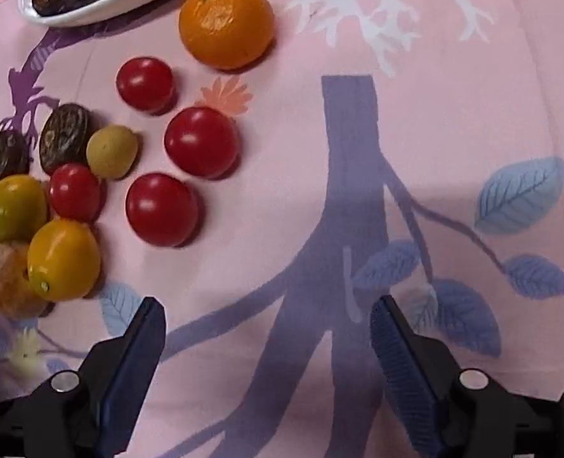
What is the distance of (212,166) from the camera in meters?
0.159

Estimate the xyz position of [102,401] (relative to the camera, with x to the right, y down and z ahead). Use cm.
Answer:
(-3.7, 3.7, 6.9)

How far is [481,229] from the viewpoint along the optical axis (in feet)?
0.448

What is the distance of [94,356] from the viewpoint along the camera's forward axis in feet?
0.278

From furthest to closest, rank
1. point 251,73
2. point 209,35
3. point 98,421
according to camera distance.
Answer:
1. point 251,73
2. point 209,35
3. point 98,421

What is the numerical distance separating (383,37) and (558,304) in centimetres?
14.0

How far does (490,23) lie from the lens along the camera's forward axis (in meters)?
0.149

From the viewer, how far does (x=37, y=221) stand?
184 mm

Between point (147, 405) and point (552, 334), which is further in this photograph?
point (147, 405)

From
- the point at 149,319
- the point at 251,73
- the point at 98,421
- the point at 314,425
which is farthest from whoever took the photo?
the point at 251,73

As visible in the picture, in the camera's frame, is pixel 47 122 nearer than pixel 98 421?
No

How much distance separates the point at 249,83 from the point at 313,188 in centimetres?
6.4

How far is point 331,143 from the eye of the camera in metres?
0.162

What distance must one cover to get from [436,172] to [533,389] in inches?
3.73

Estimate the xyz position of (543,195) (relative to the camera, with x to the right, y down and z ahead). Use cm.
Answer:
(10.4, -1.2, 12.9)

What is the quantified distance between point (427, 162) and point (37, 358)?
221 millimetres

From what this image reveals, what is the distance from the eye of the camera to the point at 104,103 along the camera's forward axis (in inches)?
8.03

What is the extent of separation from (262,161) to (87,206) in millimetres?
90

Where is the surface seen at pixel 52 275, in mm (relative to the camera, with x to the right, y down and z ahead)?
(-99, 22, 148)

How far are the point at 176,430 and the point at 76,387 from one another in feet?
0.317

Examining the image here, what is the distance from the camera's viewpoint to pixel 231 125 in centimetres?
16.0

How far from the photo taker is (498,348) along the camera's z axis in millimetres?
124
